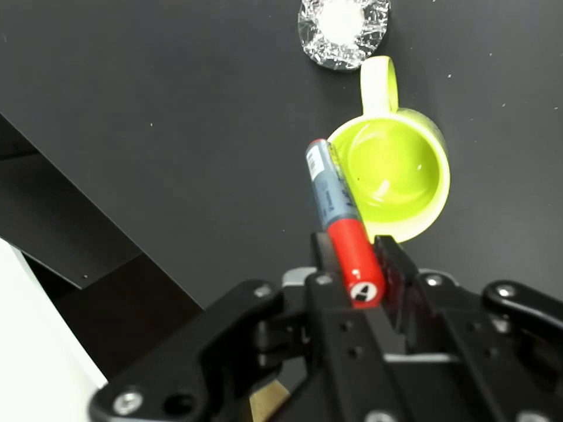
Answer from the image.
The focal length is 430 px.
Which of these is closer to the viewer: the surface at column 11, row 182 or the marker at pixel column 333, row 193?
Closer: the marker at pixel column 333, row 193
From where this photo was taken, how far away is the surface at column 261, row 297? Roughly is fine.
Roughly 116 millimetres from the viewpoint.
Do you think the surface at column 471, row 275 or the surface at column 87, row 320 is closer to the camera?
I'd say the surface at column 471, row 275.
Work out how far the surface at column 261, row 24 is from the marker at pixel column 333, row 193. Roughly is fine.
Roughly 242 millimetres.
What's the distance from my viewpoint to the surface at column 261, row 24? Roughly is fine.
Somewhere near 377 millimetres.
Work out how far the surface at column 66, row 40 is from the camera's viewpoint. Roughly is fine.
Close to 453 millimetres.
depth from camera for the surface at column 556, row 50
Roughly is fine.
That's 310 millimetres.
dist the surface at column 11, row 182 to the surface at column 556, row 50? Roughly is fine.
My estimate is 1028 millimetres.
